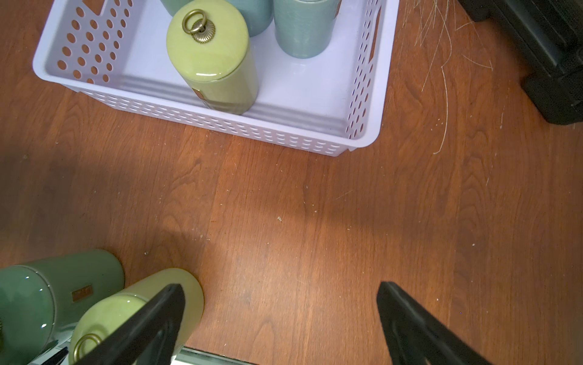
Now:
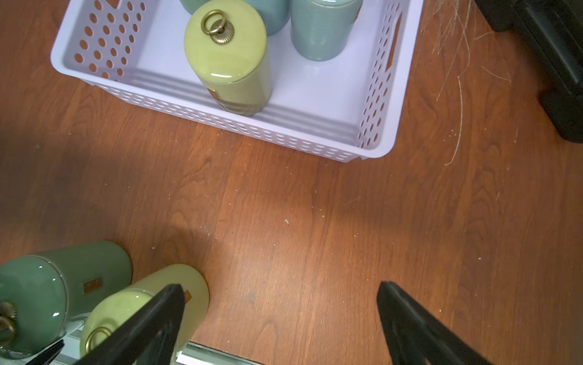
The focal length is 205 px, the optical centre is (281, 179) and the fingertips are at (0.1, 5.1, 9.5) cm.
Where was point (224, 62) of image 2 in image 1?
[207, 61]
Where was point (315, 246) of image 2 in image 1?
[308, 242]
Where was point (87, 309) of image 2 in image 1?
[77, 318]
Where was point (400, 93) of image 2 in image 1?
[382, 82]
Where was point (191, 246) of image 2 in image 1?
[184, 249]
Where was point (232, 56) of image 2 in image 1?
[214, 54]
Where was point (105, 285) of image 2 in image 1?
[96, 292]
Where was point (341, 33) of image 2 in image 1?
[323, 29]
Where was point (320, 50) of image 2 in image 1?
[304, 47]
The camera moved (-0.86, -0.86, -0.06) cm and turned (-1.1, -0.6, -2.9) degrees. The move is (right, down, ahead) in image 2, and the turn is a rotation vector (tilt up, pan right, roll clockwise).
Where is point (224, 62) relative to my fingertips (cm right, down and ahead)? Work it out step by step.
In image 1: (207, 61)
Lens distortion: small
Corrected for the turn = (207, 61) rotated by (1.1, 0.6, 2.9) degrees = (215, 53)
Disparity in x = 215 − 224 = -9 px, too small to triangulate
Estimated depth ≈ 18.3 cm
Right of the camera ≈ -5.1 cm
Down from the camera ≈ -9.7 cm
From the fingertips = (right, down, depth) − fingertips = (-5.1, -9.7, 18.3) − (0.1, 5.1, 9.5) = (-5.2, -14.8, 8.8) cm
Between the fingers? no
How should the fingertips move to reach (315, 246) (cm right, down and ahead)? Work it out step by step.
In image 1: (308, 242)
Lens distortion: small
Corrected for the turn = (308, 242) rotated by (1.1, 0.6, 2.9) degrees = (307, 239)
Disparity in x = 307 − 315 = -8 px, too small to triangulate
Estimated depth ≈ 25.3 cm
Right of the camera ≈ 4.1 cm
Down from the camera ≈ 7.7 cm
From the fingertips = (right, down, depth) − fingertips = (4.1, 7.7, 25.3) − (0.1, 5.1, 9.5) = (4.0, 2.6, 15.8) cm
Between the fingers? no
